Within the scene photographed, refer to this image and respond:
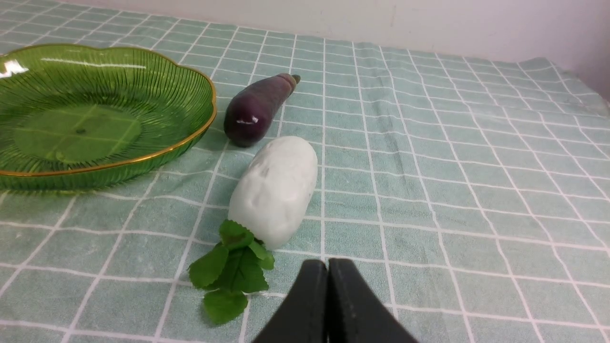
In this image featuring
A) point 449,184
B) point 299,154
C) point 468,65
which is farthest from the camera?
point 468,65

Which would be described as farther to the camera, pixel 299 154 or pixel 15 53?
pixel 15 53

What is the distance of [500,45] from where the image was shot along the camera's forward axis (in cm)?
73.7

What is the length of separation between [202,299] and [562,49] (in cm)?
73.7

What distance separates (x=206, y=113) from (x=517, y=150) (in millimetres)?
343

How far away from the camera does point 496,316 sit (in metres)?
0.294

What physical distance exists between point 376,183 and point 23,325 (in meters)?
0.285

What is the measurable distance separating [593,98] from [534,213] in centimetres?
37.2

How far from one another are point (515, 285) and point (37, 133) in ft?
1.404

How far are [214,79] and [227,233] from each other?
1.043ft

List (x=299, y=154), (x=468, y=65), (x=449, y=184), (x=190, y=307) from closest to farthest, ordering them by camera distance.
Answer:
(x=190, y=307) < (x=299, y=154) < (x=449, y=184) < (x=468, y=65)

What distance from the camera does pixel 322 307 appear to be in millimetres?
90

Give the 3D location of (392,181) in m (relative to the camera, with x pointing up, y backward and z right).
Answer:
(-0.002, -0.410, 0.074)

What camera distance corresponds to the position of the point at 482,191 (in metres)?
0.414

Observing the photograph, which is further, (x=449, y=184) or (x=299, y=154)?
(x=449, y=184)

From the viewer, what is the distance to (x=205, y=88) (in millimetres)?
448

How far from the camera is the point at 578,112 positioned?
60.2 cm

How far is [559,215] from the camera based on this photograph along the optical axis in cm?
39.9

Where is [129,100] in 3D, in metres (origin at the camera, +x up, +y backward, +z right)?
(0.085, -0.468, -0.199)

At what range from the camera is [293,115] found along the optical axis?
1.627ft

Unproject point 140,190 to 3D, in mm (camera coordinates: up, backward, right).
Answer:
(-9, -353, -141)

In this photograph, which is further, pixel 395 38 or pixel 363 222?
pixel 395 38

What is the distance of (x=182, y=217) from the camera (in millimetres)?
332
